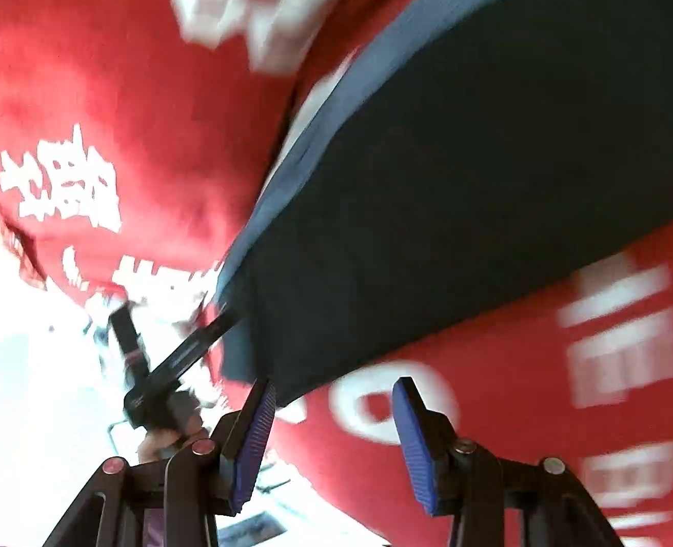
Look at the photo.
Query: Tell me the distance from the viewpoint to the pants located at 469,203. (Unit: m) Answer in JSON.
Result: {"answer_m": 0.147}
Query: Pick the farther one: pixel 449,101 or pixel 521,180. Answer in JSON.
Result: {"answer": "pixel 449,101"}
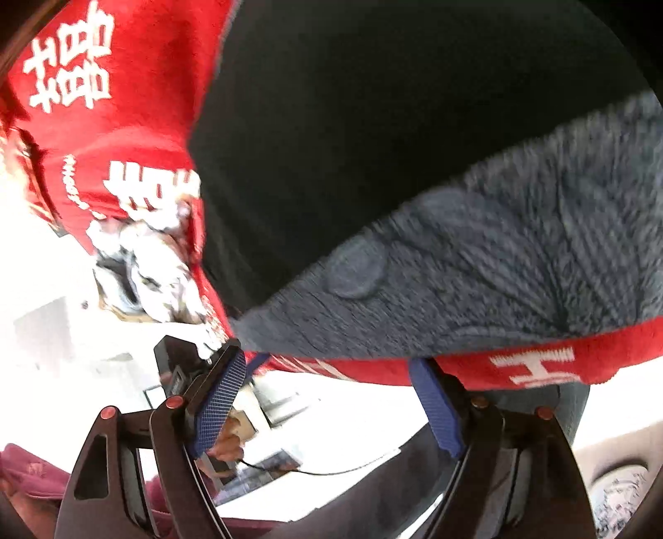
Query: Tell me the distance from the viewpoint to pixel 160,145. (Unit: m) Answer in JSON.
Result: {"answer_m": 0.459}
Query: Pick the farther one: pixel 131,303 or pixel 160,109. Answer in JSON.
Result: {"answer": "pixel 131,303"}
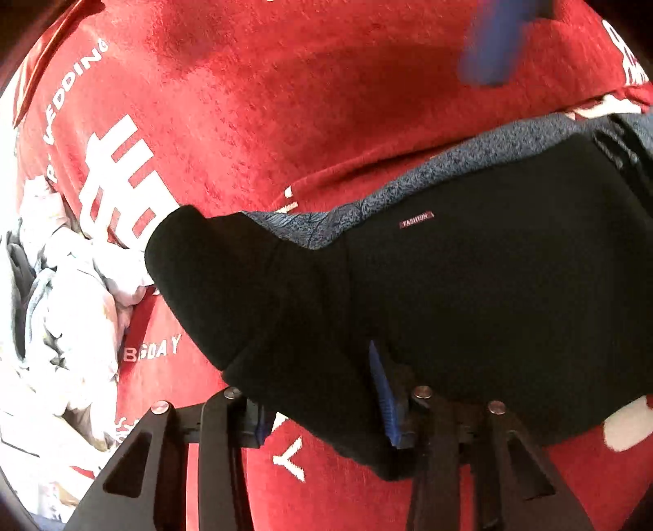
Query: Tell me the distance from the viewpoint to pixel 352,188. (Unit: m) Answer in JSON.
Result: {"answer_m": 0.227}
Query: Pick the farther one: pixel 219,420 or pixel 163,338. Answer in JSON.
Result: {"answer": "pixel 163,338"}
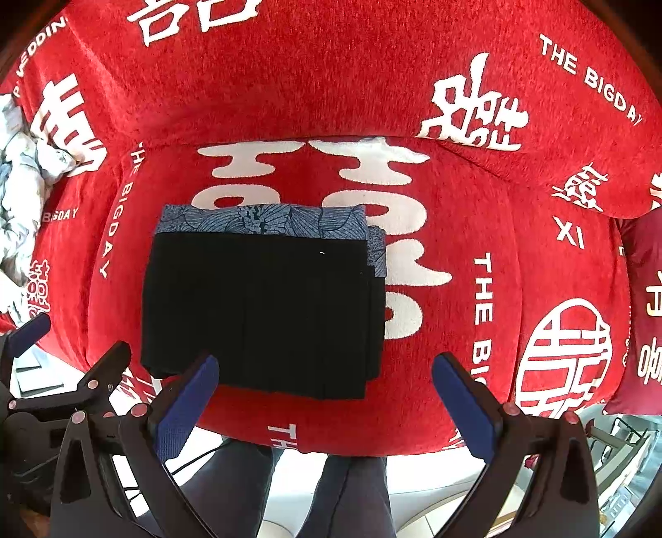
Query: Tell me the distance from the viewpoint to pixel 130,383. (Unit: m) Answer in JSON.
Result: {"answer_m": 0.379}
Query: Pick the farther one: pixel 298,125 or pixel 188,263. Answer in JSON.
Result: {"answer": "pixel 298,125"}
